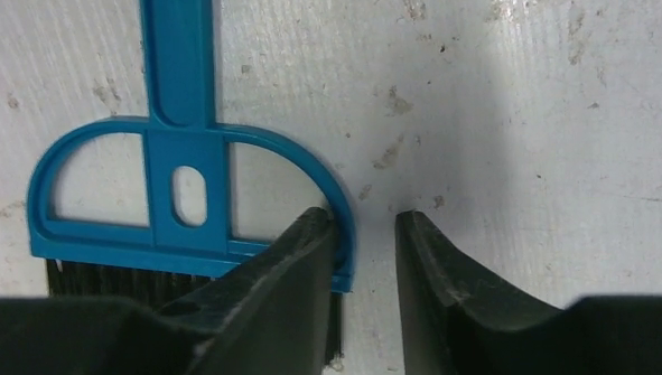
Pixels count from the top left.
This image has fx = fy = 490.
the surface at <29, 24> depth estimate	15 centimetres
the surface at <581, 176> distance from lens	14 centimetres
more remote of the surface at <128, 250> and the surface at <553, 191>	The surface at <128, 250>
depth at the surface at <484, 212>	14 centimetres
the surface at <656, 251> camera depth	14 centimetres
